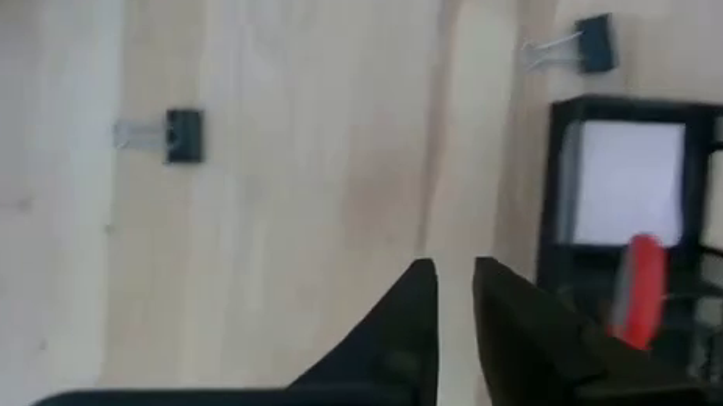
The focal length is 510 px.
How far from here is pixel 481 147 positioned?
297mm

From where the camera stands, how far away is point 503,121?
29.6 centimetres

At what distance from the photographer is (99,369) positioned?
31.6 cm

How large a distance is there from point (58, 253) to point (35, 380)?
7.8 cm

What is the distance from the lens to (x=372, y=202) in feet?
0.98

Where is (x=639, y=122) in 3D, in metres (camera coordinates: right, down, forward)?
(0.164, -0.047, 0.284)

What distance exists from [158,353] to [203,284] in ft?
0.16

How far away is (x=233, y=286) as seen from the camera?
12.15 inches

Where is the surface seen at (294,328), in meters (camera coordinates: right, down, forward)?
(-0.039, 0.075, 0.310)

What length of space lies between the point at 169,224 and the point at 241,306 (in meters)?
0.06

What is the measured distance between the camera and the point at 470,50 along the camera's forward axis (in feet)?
0.97

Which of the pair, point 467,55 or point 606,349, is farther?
point 467,55

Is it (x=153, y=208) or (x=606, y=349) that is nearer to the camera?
(x=606, y=349)

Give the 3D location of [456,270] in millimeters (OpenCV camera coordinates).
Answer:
(57, 41, 300)

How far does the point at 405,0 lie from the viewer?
295 millimetres

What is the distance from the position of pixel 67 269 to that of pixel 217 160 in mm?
109

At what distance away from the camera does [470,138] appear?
11.68 inches

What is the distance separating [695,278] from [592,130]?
10.7 cm

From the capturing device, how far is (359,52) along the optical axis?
0.30m
